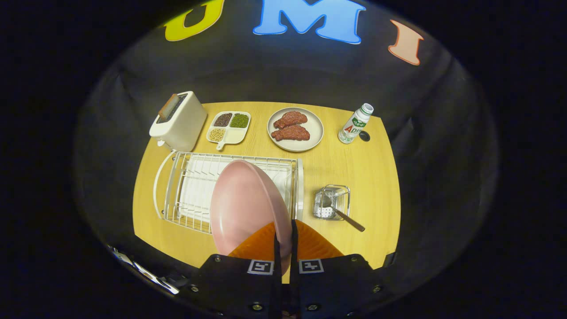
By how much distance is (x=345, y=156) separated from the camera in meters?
0.496

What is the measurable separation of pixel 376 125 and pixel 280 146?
0.494 meters

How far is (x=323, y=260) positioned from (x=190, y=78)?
761mm

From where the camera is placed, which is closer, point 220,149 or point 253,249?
point 253,249

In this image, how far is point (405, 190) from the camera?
649mm

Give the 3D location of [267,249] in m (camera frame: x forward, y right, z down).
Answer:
(0.087, -0.014, 0.069)

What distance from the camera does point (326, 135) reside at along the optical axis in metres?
0.530

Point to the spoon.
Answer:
(343, 215)

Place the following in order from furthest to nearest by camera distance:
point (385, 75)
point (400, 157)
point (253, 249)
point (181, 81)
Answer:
point (400, 157)
point (181, 81)
point (385, 75)
point (253, 249)

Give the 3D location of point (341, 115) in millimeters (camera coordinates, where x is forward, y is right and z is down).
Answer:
(585, 240, -254)

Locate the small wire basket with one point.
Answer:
(339,195)

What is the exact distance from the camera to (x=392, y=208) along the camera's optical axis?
1.371 ft

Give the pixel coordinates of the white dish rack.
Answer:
(177, 195)

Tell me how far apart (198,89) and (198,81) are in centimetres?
5.5

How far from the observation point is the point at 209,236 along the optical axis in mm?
354

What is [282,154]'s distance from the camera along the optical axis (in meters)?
0.483

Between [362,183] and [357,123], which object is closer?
[357,123]

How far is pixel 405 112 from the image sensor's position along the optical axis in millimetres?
535

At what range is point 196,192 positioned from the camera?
404 mm

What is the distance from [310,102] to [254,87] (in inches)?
10.21

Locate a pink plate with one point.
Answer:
(246,206)
